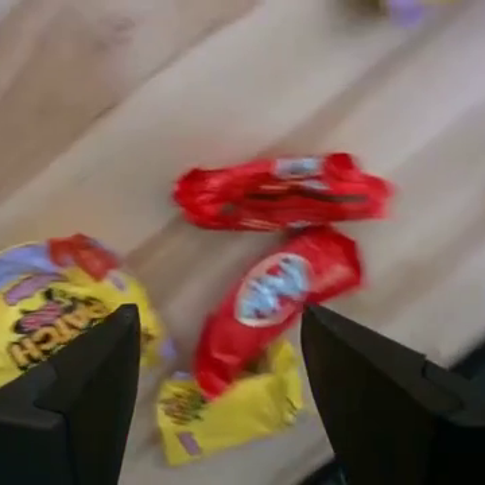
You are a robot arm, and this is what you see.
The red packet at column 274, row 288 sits 0.068 metres from the gripper's fingertips.
